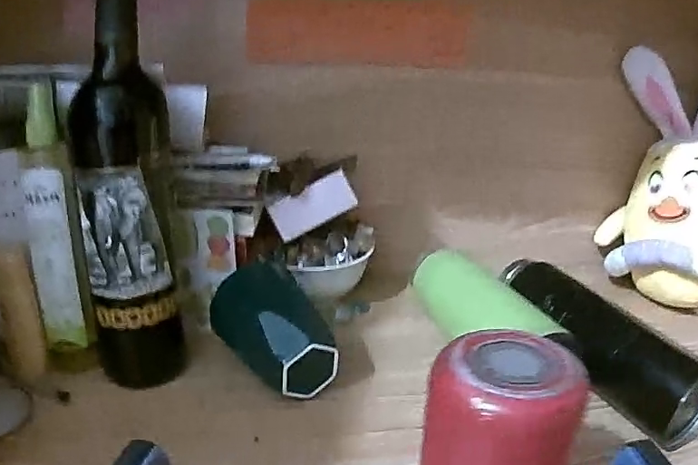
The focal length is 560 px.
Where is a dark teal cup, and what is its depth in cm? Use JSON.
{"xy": [277, 345], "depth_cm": 35.6}
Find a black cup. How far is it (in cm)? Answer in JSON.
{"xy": [615, 354], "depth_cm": 35.9}
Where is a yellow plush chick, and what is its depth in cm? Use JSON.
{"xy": [693, 232], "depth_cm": 47.5}
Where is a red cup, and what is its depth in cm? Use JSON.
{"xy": [495, 463], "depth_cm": 18.3}
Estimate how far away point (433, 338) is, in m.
0.468
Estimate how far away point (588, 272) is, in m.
0.602
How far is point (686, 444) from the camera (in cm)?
34.5
